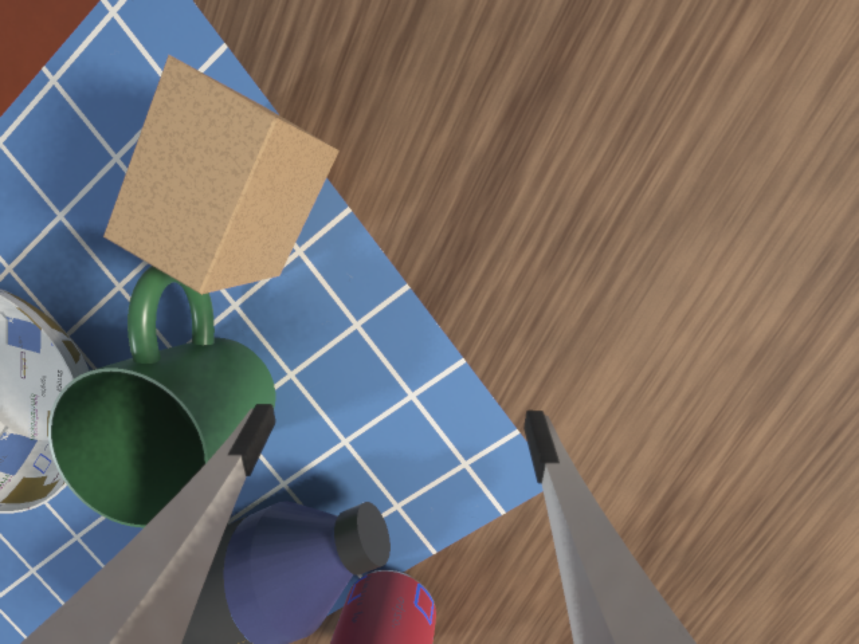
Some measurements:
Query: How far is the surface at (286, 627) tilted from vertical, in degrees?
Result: 54
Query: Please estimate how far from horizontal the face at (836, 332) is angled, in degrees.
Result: 0
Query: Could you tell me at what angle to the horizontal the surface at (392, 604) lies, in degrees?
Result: 90
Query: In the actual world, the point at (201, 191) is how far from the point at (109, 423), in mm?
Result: 131
